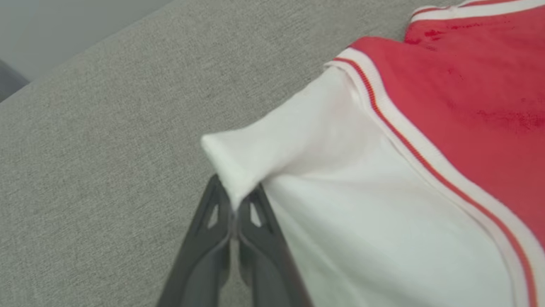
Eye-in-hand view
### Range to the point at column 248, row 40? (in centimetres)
23.5 centimetres

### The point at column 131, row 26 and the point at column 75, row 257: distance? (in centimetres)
19.1 centimetres

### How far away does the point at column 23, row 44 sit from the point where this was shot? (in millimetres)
449 millimetres

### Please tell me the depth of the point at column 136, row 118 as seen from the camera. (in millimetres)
223 millimetres

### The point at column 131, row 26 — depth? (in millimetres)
279 millimetres

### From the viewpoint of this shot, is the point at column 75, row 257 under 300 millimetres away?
Yes

